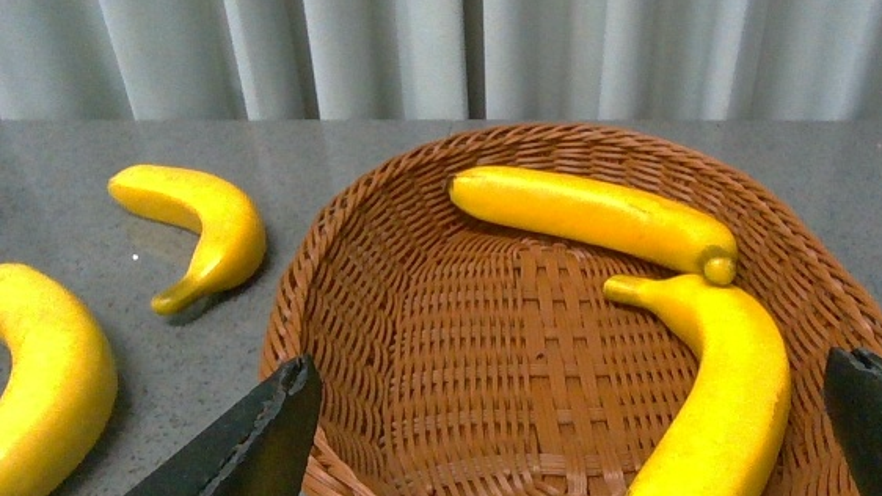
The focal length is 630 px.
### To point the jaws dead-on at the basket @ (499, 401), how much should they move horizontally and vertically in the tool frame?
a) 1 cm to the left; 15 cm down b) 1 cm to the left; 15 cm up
a

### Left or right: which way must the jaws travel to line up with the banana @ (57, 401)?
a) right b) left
b

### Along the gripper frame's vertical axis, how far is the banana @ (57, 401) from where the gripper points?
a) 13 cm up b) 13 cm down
b

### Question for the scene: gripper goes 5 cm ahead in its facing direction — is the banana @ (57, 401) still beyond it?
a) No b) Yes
b

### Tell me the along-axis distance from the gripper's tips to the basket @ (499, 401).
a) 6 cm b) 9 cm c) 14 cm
c

